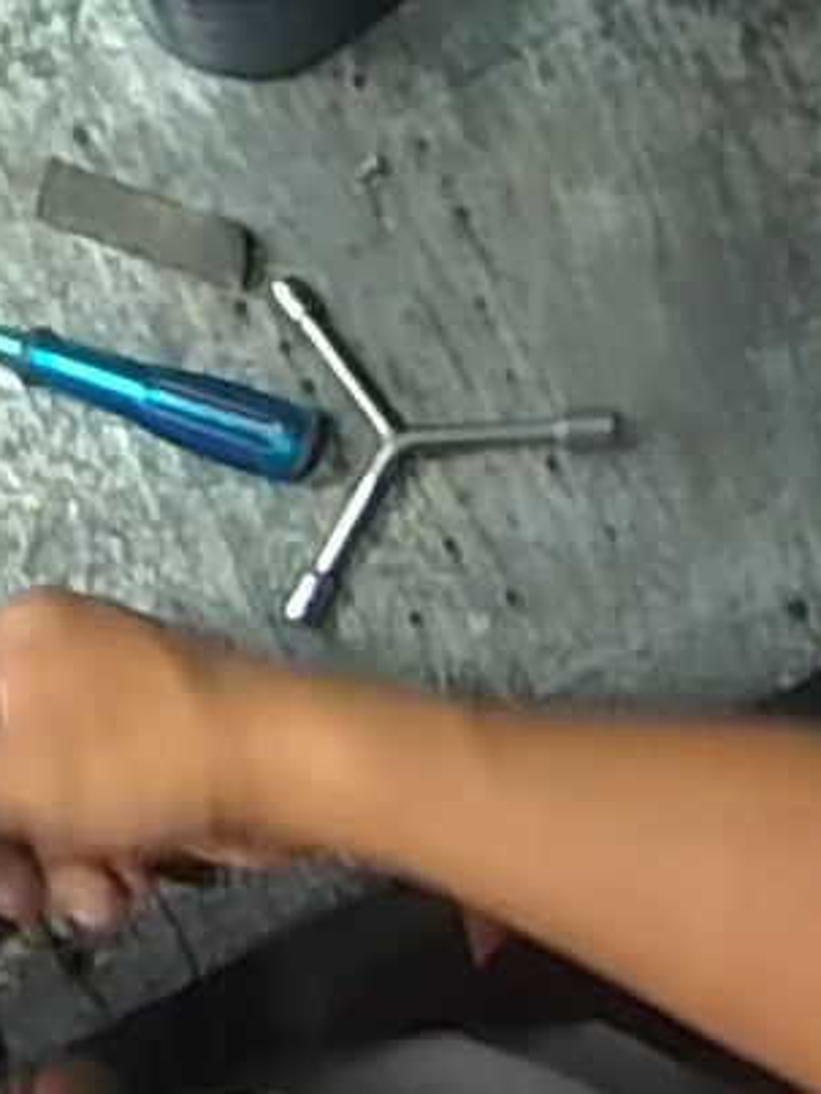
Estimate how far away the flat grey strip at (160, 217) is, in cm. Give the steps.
Opposite edges: (38, 189), (259, 265)
True size across the view ≈ 8.3 cm
Apparent size = √((259 − 38)² + (265 − 189)²) = 234 px
Focal length ≈ 1780 px
Depth = focal length × true size / apparent size = 1780 × 8.3 / 234 = 63.1 cm
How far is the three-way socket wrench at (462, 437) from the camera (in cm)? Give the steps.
Opposite edges: (285, 616), (620, 417)
True size across the view ≈ 13.4 cm
Apparent size = √((620 − 285)² + (616 − 417)²) = 390 px
Depth = focal length × true size / apparent size = 1780 × 13.4 / 390 = 61.2 cm
